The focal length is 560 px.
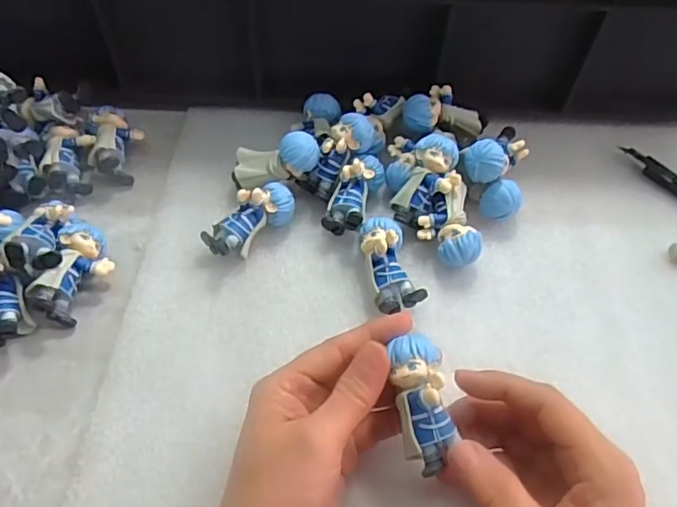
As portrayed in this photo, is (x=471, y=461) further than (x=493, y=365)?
No

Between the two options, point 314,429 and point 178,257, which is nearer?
point 314,429

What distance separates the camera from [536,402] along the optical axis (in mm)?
246

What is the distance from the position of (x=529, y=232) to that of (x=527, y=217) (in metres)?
0.014

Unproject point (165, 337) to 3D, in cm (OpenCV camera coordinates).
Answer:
(-10.1, 4.9, 32.6)

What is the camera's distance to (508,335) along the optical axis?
337 millimetres

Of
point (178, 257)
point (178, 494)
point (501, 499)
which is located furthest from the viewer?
point (178, 257)

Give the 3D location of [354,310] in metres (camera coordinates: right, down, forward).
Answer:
(0.010, 0.035, 0.341)

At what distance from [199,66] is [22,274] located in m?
0.213

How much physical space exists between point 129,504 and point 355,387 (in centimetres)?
12.7

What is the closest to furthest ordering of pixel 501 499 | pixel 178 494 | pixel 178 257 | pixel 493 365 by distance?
pixel 501 499 → pixel 178 494 → pixel 493 365 → pixel 178 257

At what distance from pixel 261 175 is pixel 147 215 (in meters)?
0.085

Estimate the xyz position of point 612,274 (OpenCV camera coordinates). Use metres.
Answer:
(0.180, 0.014, 0.366)

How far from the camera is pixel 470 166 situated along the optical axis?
36.7 centimetres

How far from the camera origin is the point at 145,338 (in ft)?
1.062

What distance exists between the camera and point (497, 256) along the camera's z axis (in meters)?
0.370

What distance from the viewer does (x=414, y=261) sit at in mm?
366

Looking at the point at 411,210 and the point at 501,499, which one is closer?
the point at 501,499

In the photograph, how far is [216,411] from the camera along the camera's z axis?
0.302 m

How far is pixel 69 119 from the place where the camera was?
1.287 feet

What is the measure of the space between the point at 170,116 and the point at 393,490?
321mm

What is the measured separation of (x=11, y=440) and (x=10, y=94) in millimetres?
203

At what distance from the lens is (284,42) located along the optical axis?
444 millimetres
